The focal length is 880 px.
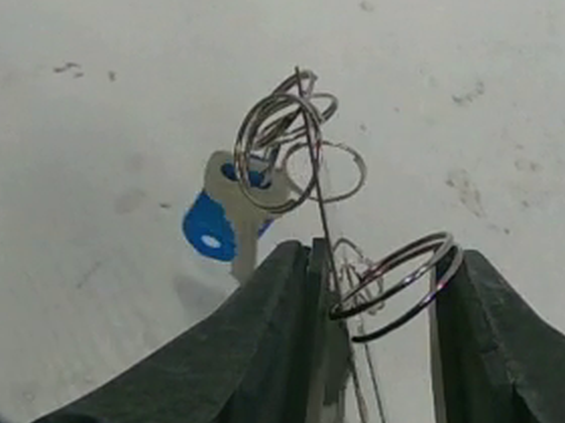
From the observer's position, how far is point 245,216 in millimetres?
175

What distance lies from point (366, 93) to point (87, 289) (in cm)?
13.5

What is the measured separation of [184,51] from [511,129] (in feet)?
0.441

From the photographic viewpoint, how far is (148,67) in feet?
1.096

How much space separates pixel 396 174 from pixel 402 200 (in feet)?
0.038

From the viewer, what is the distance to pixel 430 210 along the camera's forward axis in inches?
12.58

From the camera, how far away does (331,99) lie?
340 mm

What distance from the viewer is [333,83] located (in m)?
0.346

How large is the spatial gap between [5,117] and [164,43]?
6.7 cm

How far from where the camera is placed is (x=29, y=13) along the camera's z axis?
338 millimetres

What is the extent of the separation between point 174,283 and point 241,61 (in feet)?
0.333

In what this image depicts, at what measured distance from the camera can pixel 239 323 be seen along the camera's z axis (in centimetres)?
10.6

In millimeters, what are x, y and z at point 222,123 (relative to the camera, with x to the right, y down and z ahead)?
(-21, -32, 324)

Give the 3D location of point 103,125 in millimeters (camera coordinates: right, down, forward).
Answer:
(-61, -30, 315)

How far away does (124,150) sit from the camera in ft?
1.018

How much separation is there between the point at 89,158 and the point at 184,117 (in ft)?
0.123

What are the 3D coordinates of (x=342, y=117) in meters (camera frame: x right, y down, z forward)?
(0.024, -0.036, 0.337)

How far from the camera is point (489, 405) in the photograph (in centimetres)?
8.3
